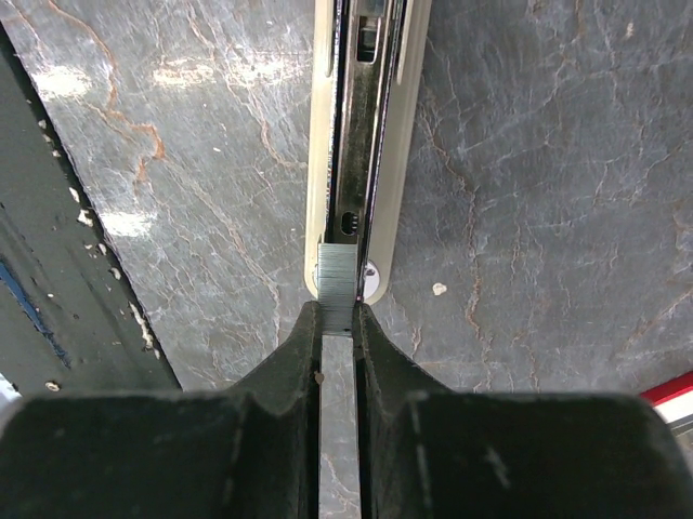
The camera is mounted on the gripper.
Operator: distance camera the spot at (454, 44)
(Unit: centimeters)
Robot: about 12.9 cm
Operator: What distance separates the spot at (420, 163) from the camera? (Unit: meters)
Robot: about 0.154 m
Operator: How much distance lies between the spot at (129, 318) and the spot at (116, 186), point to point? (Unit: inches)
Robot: about 3.2 in
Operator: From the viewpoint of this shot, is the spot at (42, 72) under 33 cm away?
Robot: yes
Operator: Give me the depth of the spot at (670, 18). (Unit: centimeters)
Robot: about 11.9 cm
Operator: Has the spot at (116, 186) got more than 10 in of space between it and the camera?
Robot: no
